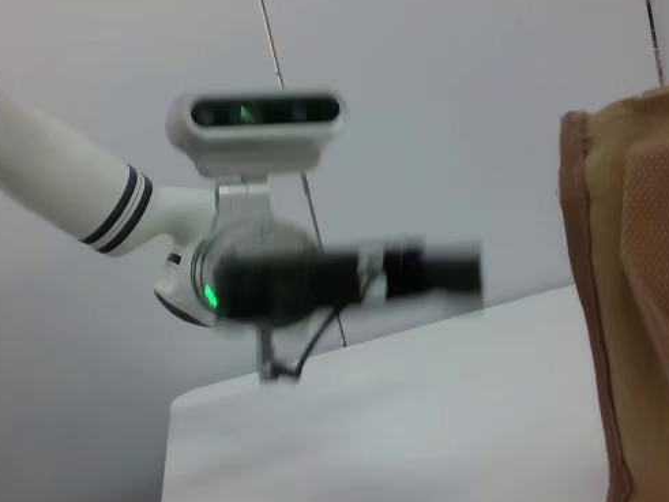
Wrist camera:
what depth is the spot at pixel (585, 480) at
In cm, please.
48.0 centimeters
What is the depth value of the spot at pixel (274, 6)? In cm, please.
82.9 centimeters
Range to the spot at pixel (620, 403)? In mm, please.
290 millimeters
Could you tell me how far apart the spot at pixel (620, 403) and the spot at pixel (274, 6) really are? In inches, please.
25.0 inches
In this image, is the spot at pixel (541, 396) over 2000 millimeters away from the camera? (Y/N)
N
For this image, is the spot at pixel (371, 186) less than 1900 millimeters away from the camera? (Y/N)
Y
